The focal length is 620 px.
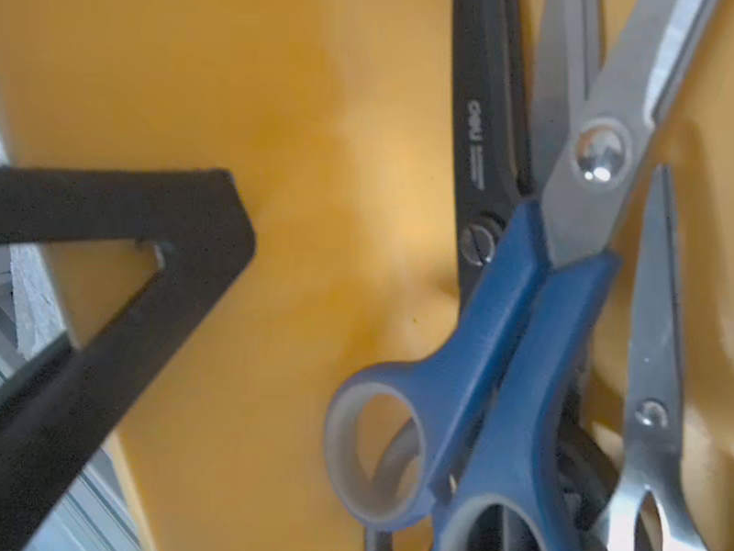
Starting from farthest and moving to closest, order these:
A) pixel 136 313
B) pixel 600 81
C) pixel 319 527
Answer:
pixel 319 527 → pixel 136 313 → pixel 600 81

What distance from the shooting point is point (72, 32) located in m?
0.123

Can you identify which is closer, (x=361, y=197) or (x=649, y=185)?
(x=649, y=185)

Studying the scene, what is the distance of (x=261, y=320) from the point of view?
0.464ft

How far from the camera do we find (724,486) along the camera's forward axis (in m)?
0.105

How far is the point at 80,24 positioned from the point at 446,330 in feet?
0.284

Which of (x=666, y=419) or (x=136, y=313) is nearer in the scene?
(x=666, y=419)

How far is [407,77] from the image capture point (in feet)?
0.443

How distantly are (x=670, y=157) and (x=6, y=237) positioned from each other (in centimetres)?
10.4

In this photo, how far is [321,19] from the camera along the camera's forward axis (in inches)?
5.55

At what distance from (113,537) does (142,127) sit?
0.993 ft

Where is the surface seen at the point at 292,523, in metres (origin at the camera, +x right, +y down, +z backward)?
(-0.015, 0.051, -0.145)

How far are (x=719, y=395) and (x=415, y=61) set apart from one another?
0.289 feet

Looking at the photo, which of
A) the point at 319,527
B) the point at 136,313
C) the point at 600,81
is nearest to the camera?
the point at 600,81

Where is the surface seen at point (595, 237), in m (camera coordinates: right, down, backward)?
(0.039, -0.006, -0.101)

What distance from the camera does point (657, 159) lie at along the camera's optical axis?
0.100 m

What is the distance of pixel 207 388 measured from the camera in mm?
138

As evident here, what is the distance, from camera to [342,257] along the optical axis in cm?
14.8

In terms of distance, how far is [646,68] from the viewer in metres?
0.090

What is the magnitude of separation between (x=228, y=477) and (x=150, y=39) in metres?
0.081

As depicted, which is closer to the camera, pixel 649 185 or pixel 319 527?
pixel 649 185

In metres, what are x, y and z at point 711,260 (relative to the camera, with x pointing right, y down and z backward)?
(0.060, -0.003, -0.098)

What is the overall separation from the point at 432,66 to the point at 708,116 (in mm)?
58
